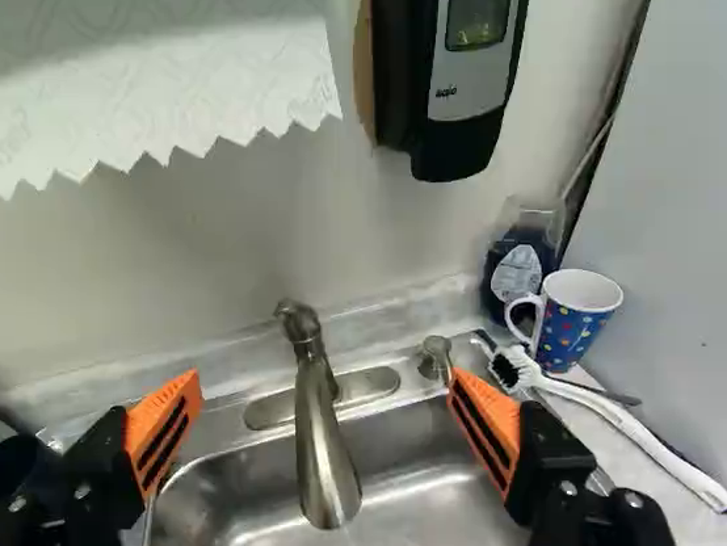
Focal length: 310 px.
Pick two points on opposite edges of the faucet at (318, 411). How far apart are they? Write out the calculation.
True span ≈ 23.1 cm
Edge pixels: (304, 304), (335, 528)
Apparent span = √((335 − 304)² + (528 − 304)²) = 226 px
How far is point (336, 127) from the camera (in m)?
0.370
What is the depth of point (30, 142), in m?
0.164
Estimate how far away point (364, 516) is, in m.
0.557
